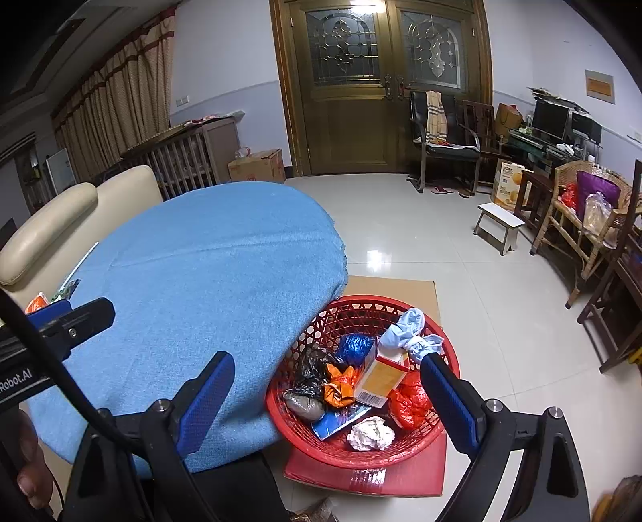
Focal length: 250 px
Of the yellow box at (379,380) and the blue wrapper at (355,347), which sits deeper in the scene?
the blue wrapper
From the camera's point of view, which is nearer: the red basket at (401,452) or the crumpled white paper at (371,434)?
the red basket
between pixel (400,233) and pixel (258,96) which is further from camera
pixel (258,96)
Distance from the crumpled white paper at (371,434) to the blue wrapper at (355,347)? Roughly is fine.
approximately 13 cm
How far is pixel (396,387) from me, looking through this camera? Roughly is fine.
approximately 30 cm
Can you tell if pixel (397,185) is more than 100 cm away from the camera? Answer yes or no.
yes
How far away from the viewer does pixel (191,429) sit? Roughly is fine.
approximately 6 cm
